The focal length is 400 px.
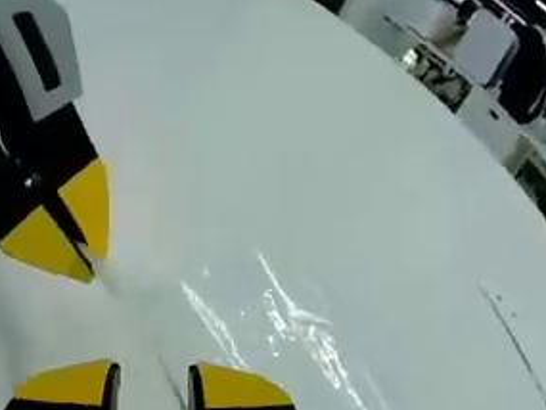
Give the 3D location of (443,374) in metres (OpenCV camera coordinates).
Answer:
(0.161, 0.149, 0.316)

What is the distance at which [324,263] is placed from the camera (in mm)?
337

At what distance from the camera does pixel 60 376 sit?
0.086 m

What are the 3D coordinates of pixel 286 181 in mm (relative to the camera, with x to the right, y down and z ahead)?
(13, -23, 392)

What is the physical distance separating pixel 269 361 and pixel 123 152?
0.196 metres

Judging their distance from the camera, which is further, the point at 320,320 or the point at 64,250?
the point at 320,320

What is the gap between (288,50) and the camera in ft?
2.280

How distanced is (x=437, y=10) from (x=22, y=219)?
2.629 metres

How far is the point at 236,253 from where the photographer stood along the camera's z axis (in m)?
0.294

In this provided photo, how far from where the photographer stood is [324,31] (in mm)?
965

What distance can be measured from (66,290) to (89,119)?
0.170 meters

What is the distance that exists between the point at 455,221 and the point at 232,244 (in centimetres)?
37.4

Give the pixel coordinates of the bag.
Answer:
(294, 328)

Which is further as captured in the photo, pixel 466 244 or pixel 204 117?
pixel 466 244

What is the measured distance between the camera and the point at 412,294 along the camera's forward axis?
370mm

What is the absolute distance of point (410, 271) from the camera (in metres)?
0.394

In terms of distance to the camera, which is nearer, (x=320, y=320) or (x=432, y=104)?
(x=320, y=320)

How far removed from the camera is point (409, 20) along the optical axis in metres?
2.348
